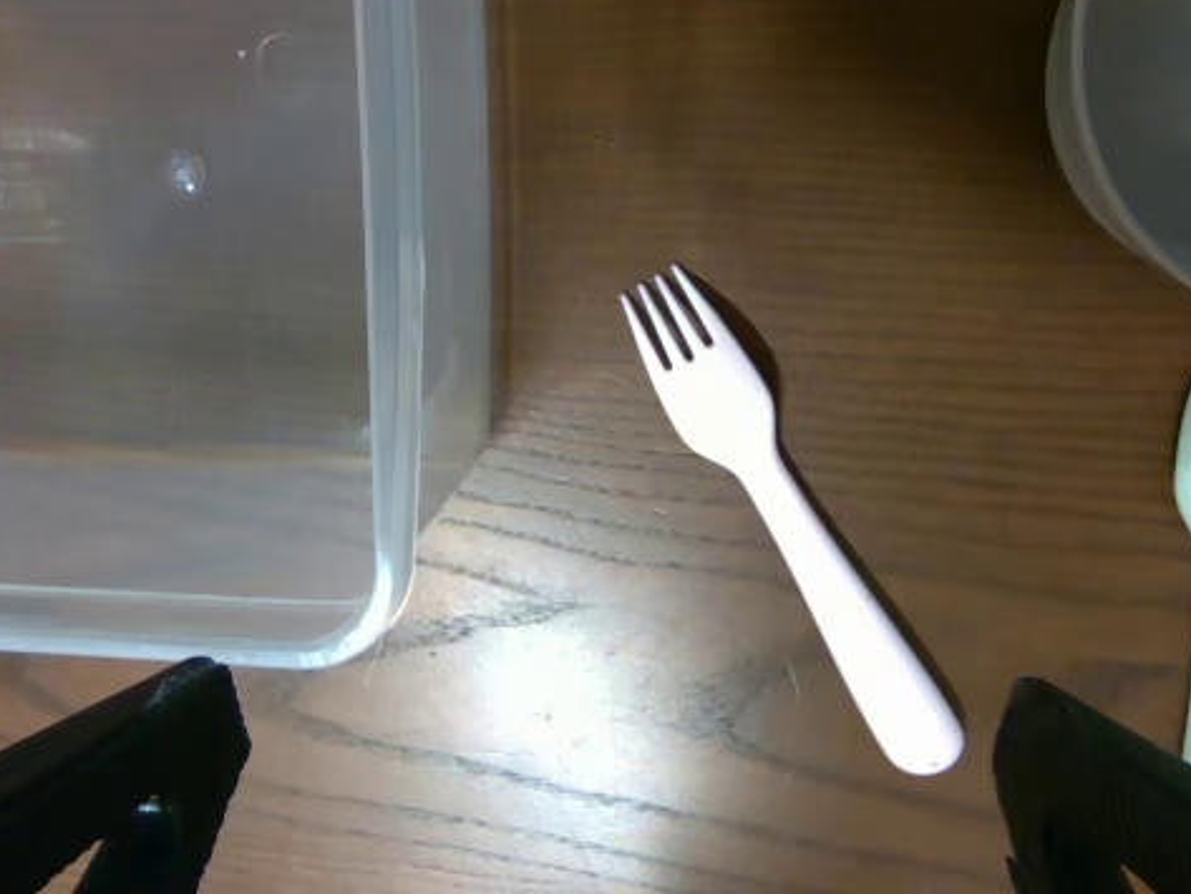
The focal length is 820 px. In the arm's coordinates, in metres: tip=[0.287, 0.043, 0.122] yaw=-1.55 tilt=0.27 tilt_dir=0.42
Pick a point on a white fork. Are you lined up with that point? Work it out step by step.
White fork: pixel (791, 522)
Going straight down, the gripper lands at: (662, 474)
Gap right in the picture: about 0.036 m
Gap up in the picture: about -0.012 m
Picture right, in the arm's axes = (cos(yaw), sin(yaw)) = (cos(-1.55), sin(-1.55)) = (0.021, -1.000)
Picture up, in the arm's axes = (-sin(yaw), cos(yaw)) = (1.000, 0.021)
Move = gap right * picture right + gap up * picture up = 0.036 * (0.021, -1.000) + (-0.012) * (1.000, 0.021) = (-0.011, -0.036) m
New position = tip + move = (0.287, 0.043) + (-0.011, -0.036) = (0.276, 0.007) m
Distance to move = sqrt((-0.011)^2 + (-0.036)^2) = 0.038 m
Lined up (within 0.02 m)? 0.038 >= 0.02, so no
